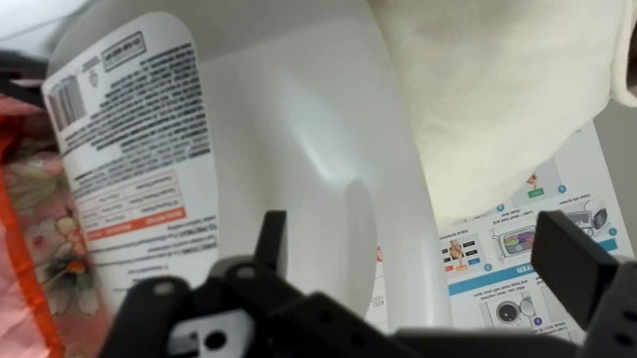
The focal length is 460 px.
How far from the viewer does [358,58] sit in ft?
0.611

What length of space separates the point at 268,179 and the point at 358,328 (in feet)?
0.328

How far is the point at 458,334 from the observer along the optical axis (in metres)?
0.096

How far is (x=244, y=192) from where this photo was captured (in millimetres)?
180

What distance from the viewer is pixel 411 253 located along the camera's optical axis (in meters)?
0.194

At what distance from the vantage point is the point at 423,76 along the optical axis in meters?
0.219

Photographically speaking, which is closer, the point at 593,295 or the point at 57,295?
the point at 593,295

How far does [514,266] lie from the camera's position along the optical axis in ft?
3.083

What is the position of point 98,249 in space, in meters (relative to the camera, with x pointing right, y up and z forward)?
(-0.104, -0.033, 0.217)

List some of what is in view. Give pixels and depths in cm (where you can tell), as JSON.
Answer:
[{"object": "built-in handle", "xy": [416, 280]}, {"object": "printed sheet", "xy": [519, 249], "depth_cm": 93.7}]

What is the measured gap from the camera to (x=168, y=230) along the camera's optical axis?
0.620 feet

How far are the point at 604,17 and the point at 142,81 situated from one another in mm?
215

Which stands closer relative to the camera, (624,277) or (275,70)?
(624,277)

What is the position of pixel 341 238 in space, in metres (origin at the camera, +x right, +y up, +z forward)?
(0.010, -0.024, 0.186)

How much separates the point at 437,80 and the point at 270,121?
8.9 centimetres

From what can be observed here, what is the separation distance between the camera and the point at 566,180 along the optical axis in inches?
36.32

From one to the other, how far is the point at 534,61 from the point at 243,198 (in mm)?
151
